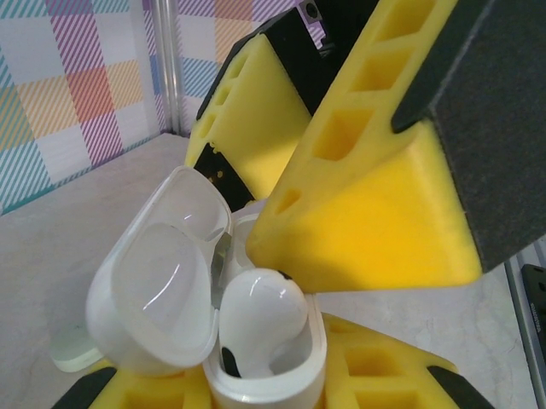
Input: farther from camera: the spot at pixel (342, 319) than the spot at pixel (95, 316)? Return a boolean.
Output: True
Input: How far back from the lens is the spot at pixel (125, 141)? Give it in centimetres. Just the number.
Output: 74.0
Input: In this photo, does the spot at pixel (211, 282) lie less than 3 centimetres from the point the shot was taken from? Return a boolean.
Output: False
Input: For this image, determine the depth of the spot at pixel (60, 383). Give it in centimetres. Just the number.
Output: 30.3
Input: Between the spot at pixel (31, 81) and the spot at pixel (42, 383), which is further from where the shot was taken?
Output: spot at pixel (31, 81)
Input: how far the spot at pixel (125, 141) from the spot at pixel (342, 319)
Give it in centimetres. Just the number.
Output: 76.0
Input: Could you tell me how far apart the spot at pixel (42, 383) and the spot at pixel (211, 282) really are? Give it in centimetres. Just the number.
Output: 33.9
